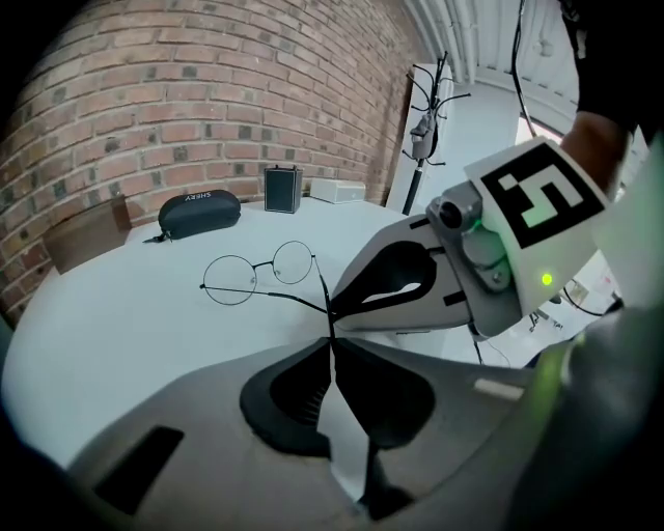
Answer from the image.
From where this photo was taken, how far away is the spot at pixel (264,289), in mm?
175 mm.
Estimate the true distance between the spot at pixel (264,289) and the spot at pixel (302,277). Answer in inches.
2.1 in.
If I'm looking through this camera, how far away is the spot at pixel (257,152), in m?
0.433 m.
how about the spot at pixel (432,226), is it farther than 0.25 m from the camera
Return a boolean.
False
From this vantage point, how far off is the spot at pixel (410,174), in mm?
1046 mm.
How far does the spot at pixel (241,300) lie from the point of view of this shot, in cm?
15.6 cm.
